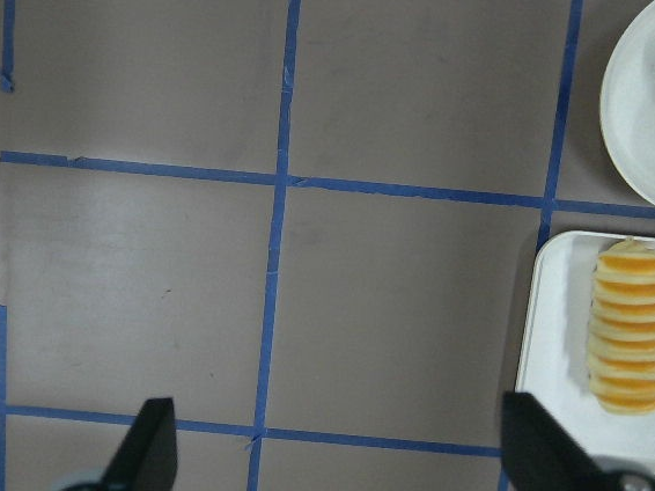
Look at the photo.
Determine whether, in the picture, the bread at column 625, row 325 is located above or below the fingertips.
above

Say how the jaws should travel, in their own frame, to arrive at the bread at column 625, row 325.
right 10.4 inches / down 2.6 inches / forward 11.3 inches

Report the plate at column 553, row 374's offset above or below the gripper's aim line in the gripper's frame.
down 4.8 inches

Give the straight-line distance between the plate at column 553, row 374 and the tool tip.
16.2 inches

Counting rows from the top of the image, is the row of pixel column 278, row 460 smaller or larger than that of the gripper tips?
larger

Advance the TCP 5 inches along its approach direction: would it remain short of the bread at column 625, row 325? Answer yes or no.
yes

